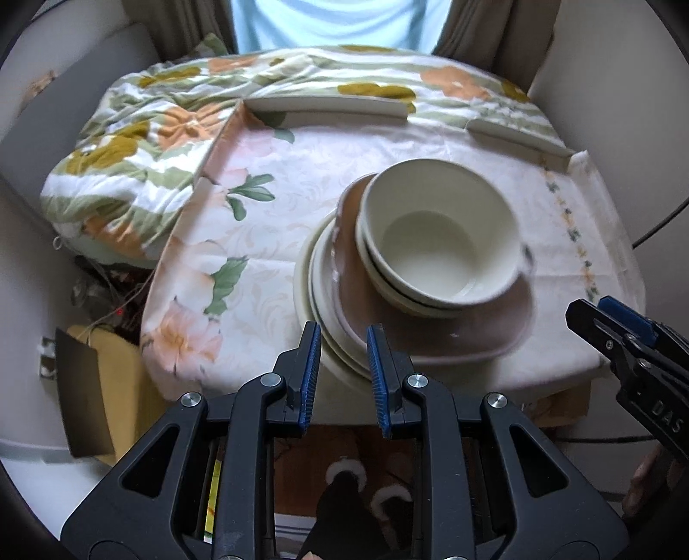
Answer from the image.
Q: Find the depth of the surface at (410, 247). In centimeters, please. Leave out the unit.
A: 20.4
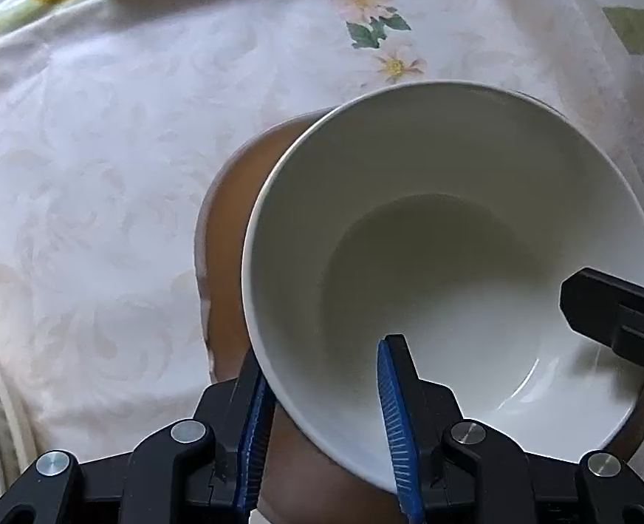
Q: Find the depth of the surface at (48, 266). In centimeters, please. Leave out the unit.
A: 20.8
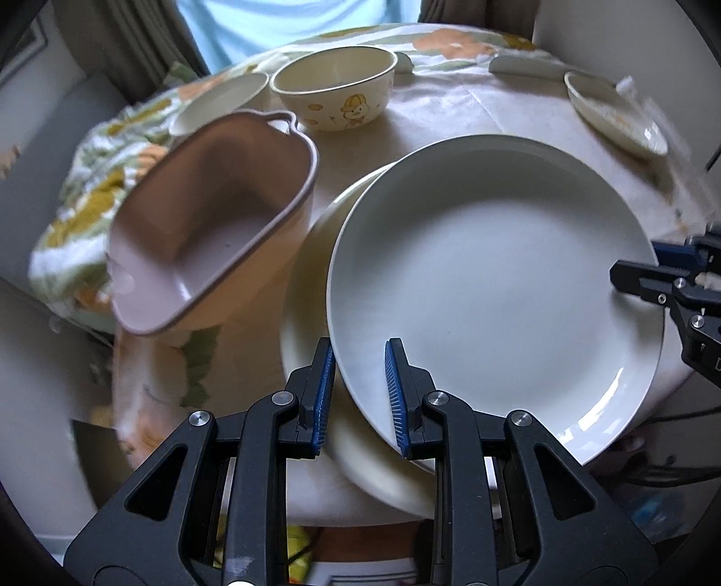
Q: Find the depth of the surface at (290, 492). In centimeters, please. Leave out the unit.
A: 11.5
